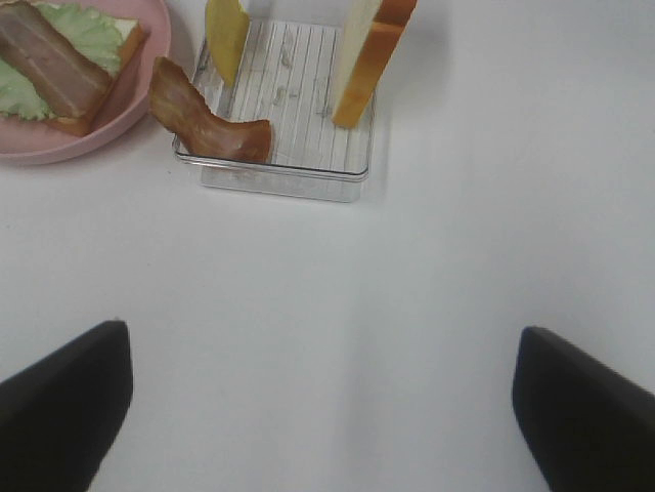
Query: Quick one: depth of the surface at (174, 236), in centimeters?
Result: It's about 36.4 centimeters away.
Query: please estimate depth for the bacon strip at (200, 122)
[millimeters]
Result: 352 millimeters.
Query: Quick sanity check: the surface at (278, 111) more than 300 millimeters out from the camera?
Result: yes
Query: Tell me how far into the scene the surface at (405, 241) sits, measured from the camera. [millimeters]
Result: It's 367 millimeters away.
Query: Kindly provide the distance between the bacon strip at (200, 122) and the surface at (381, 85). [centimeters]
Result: Roughly 15.7 centimeters.
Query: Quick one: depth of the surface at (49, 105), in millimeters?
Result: It's roughly 371 millimeters from the lens.
